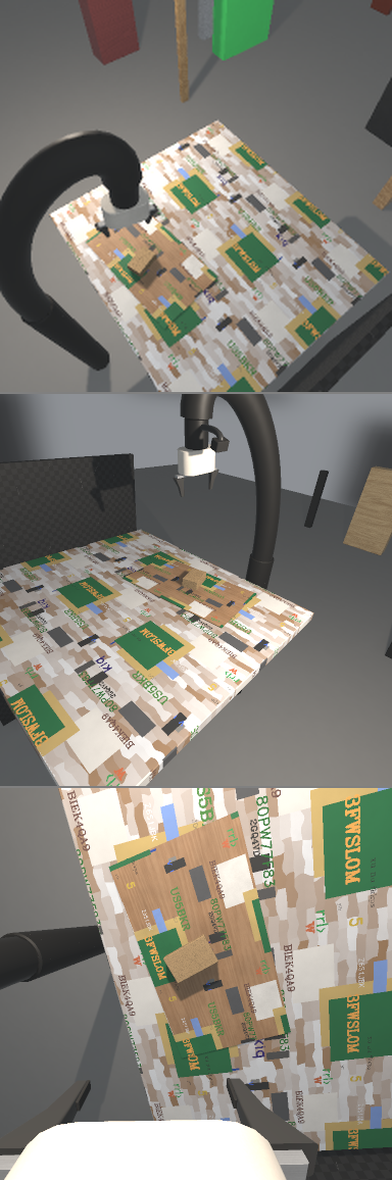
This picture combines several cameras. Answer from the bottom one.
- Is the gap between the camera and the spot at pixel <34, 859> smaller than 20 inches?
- no
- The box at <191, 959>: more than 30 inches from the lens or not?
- no
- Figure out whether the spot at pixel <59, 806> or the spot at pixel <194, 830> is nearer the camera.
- the spot at pixel <194, 830>
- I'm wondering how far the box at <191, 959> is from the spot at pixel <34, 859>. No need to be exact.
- around 45 inches
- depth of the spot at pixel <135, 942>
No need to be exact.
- around 15 inches
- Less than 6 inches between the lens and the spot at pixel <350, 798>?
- no
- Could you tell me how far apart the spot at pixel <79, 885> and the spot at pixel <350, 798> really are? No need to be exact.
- around 42 inches
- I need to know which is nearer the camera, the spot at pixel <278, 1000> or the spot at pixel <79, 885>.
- the spot at pixel <278, 1000>
